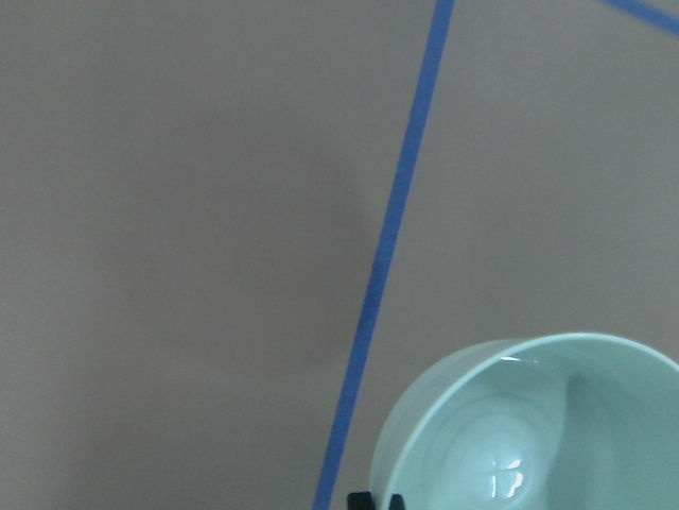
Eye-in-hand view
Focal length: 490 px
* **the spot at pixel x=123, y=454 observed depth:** 26.3cm
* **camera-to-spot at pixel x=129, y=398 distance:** 26.1cm
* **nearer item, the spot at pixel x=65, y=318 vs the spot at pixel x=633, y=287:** The spot at pixel x=65, y=318
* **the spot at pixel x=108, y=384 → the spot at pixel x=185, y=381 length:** 3.8cm
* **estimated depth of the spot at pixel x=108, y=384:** 25.8cm
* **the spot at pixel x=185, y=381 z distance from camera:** 26.7cm
